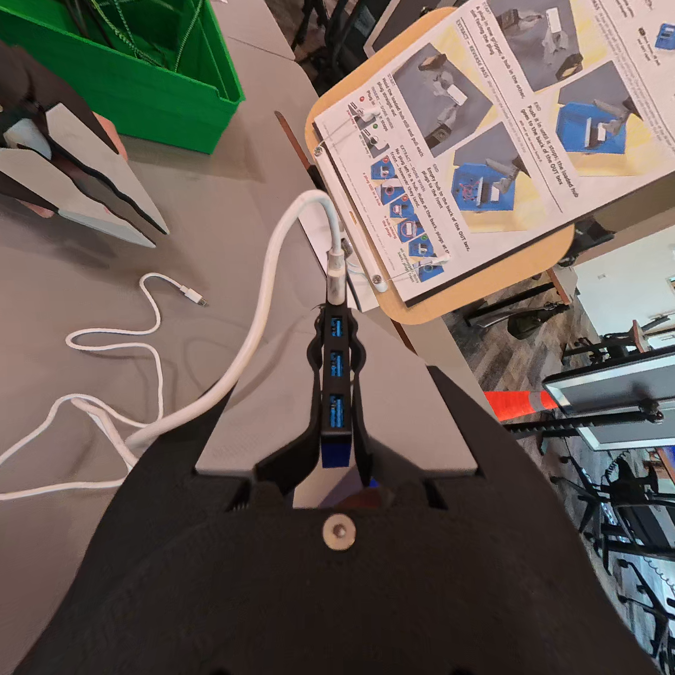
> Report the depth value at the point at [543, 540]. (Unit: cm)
5.2 cm from the camera.
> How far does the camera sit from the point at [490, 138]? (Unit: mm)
Estimated at 333 mm.
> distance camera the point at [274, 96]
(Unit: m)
I'd say 0.559 m.
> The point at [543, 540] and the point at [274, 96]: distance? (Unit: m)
The distance is about 0.739 m.
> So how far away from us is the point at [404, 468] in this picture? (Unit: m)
It's roughly 0.065 m from the lens.
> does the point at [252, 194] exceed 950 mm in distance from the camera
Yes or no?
No.
